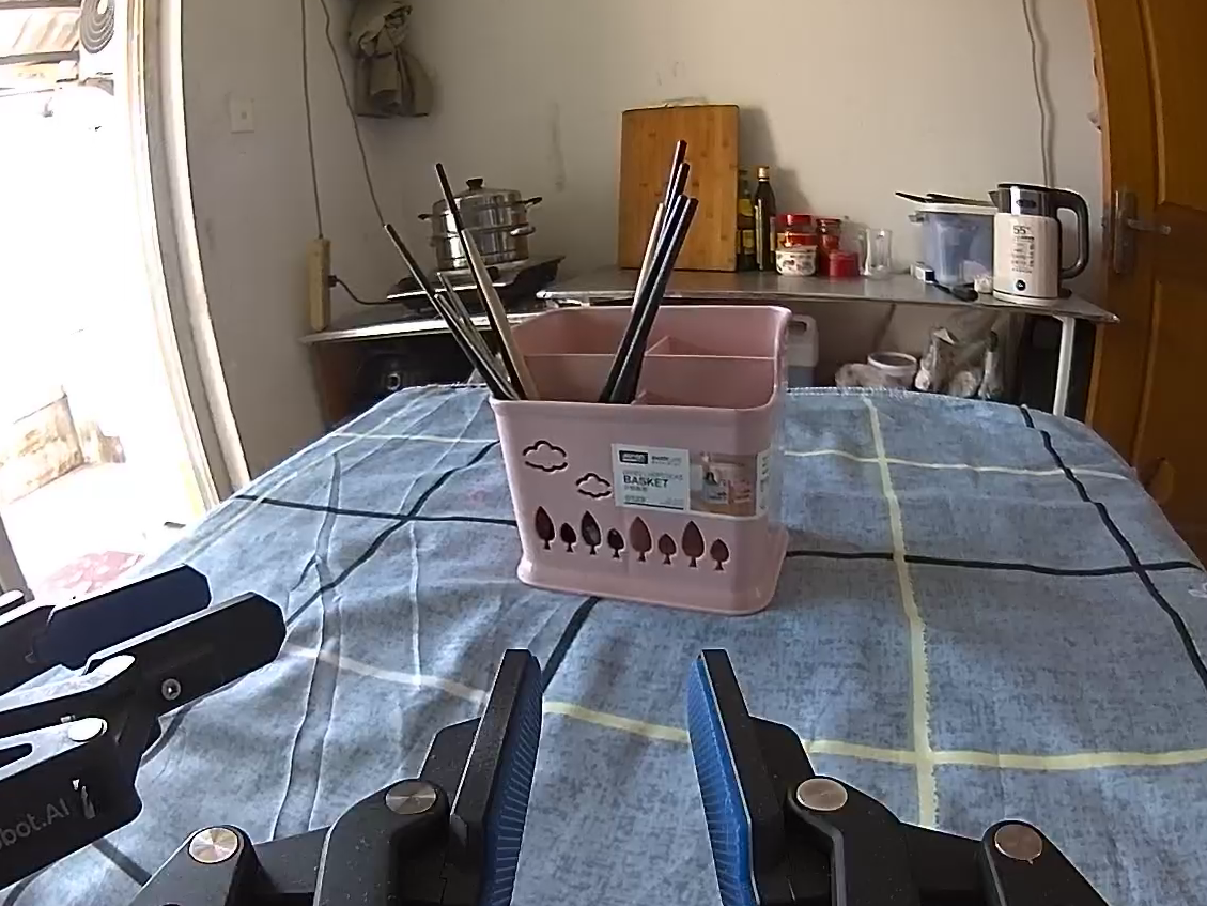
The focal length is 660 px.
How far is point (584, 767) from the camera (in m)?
0.243
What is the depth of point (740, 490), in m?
0.305
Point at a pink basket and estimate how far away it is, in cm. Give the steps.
Location: (652, 500)
Endpoints: (503, 456), (780, 460)
Size in the image = √((780 − 503)² + (460 − 456)²) = 277 px
True size ≈ 14.2 cm
Depth = focal length × true size ÷ size in the image = 660 × 14.2 ÷ 277 = 33.8 cm
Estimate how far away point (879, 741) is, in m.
0.236
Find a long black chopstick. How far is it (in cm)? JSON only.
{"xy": [462, 326], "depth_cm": 32.1}
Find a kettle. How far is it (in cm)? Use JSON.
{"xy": [1026, 210], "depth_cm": 97.2}
